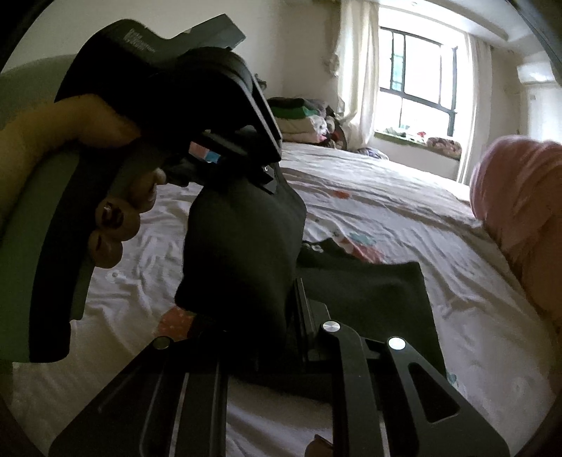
camera to the spot at (371, 250) distance pls
Tell me briefly.
Answer: About 35.2 centimeters from the camera.
How far is the spot at (308, 262) away from the spot at (423, 152)? Tell me briefly.
Answer: About 274.9 centimeters, straight-line.
What distance separates the spot at (308, 262) from the camera? Tell me briefly.
Answer: Depth: 30.6 centimeters.
What distance separates the spot at (275, 392) from the camera? Tell me briefly.
Answer: About 14.3 centimeters.
